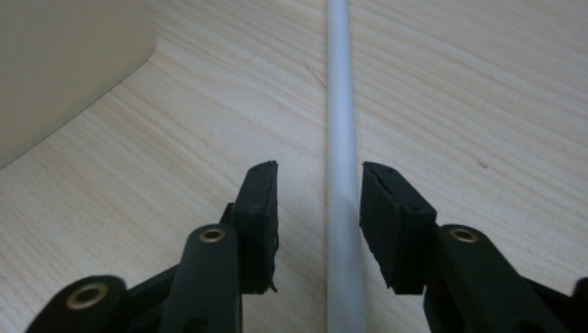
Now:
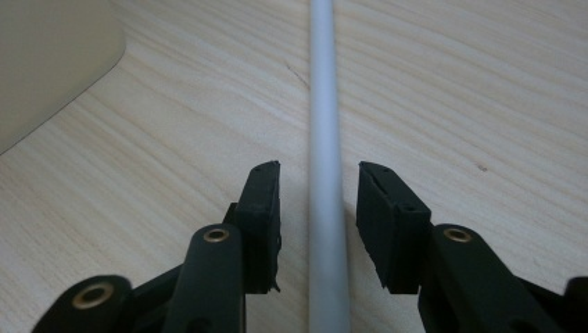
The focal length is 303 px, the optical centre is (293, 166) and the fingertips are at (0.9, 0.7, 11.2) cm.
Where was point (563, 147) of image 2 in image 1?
[557, 149]
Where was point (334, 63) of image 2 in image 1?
[350, 65]
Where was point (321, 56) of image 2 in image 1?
[337, 58]
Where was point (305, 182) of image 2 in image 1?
[323, 175]
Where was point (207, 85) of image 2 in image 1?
[232, 81]
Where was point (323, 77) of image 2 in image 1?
[340, 78]
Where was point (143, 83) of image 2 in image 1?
[173, 78]
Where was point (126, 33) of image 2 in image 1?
[156, 32]
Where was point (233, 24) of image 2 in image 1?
[255, 26]
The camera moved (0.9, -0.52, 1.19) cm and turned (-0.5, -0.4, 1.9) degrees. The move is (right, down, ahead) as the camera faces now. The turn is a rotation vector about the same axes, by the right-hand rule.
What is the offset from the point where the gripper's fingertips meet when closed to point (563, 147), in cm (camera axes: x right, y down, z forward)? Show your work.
Same point in image 1: (557, 149)
Lens distortion: small
Corrected for the turn = (557, 149) rotated by (0.5, 0.4, -1.9) degrees = (560, 137)
Parallax in y = 137 - 147 = -10 px
Pixels from centre = 137 - 166 = -29 px
Depth = (focal length * move down - pixels from centre * move ahead) / parallax = (303 * (-0.52) - (-29) * 1.19) / (-10) = (-157.56 - (-34.51)) / (-10) = -123.05 / (-10) = 12.3 cm
Right of the camera ≈ 11.1 cm
Down from the camera ≈ -0.8 cm
From the fingertips = (right, down, depth) - fingertips = (11.1, -0.8, 12.3) - (0.9, 0.7, 11.2) = (10.2, -1.5, 1.1) cm
Would closing now pinch that exact spot? no
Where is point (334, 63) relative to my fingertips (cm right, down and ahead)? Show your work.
Same point in image 1: (350, 65)
Lens distortion: small
Corrected for the turn = (350, 65) rotated by (0.5, 0.4, -1.9) degrees = (349, 60)
Parallax in x = 349 - 334 = 15 px
Pixels from centre = 349 - 293 = 56 px
Depth = (focal length * move right - pixels from centre * move ahead) / parallax = (303 * 0.9 - 56 * 1.19) / 15 = (272.7 - 66.64) / 15 = 206.06 / 15 = 13.7 cm
Right of the camera = (x - centre x) * depth / focal length = (334 - 293) * 13.7 / 303 = 1.9 cm
Down from the camera = (y - centre y) * depth / focal length = (63 - 166) * 13.7 / 303 = -4.7 cm
From the fingertips = (right, down, depth) - fingertips = (1.9, -4.7, 13.7) - (0.9, 0.7, 11.2) = (1.0, -5.4, 2.5) cm
Would closing now pinch that exact spot? no
